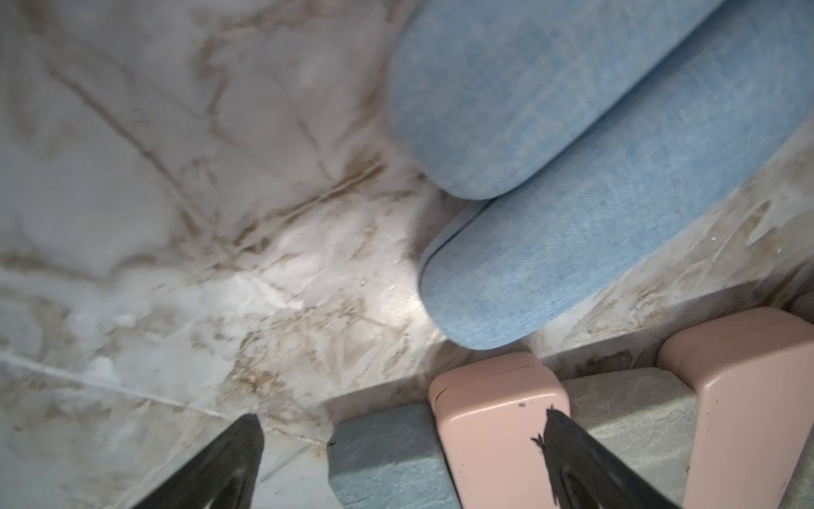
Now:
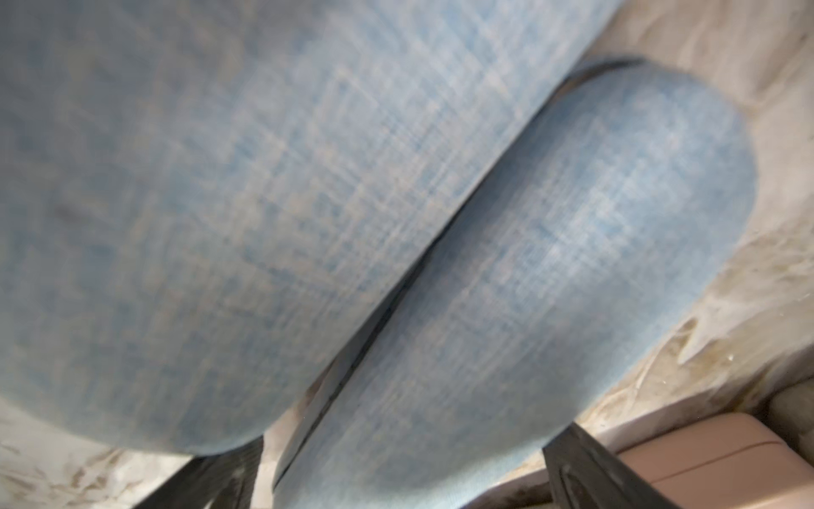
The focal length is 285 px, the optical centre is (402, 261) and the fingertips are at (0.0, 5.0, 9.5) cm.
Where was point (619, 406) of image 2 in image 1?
[694, 278]
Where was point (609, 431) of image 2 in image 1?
[679, 305]
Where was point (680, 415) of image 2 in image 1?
[730, 302]
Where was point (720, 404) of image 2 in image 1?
[759, 298]
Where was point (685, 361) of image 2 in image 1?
[751, 244]
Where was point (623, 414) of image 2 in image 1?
[695, 288]
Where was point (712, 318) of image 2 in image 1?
[780, 205]
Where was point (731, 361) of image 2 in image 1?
[778, 254]
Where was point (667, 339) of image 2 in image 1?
[747, 216]
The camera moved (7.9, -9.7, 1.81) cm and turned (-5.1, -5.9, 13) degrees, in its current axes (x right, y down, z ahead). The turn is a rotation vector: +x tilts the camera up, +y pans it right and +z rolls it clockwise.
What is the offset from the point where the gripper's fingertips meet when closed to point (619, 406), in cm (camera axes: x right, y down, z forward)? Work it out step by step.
Same point in image 1: (694, 278)
Lens distortion: small
With the camera's turn undone = (694, 278) rotated by (5.1, 5.9, -13) degrees = (757, 175)
Shift in y = 175 − 406 = -231 px
Pixels from centre = 175 − 261 = -86 px
Depth = (focal length × move down − pixels from centre × move ahead) ÷ shift = (285 × (-9.7) − (-86) × 1.81) ÷ (-231) = (-2764.5 − (-155.66)) ÷ (-231) = -2608.84 ÷ (-231) = 11.3 cm
Right of the camera ≈ 8.7 cm
Down from the camera ≈ 5.4 cm
Offset = (right, down, depth) − fingertips = (8.7, 5.4, 11.3) − (0.0, 5.0, 9.5) = (8.7, 0.4, 1.8) cm
Between the fingers? no
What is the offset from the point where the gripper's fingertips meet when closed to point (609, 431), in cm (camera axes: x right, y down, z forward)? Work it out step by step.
Same point in image 1: (679, 305)
Lens distortion: small
With the camera's turn undone = (679, 305) rotated by (5.1, 5.9, -13) degrees = (743, 209)
Shift in y = 209 − 431 = -222 px
Pixels from centre = 209 − 261 = -52 px
Depth = (focal length × move down − pixels from centre × move ahead) ÷ shift = (285 × (-9.7) − (-52) × 1.81) ÷ (-222) = (-2764.5 − (-94.12)) ÷ (-222) = -2670.38 ÷ (-222) = 12.0 cm
Right of the camera ≈ 8.8 cm
Down from the camera ≈ 6.7 cm
Offset = (right, down, depth) − fingertips = (8.8, 6.7, 12.0) − (0.0, 5.0, 9.5) = (8.8, 1.7, 2.5) cm
Between the fingers? no
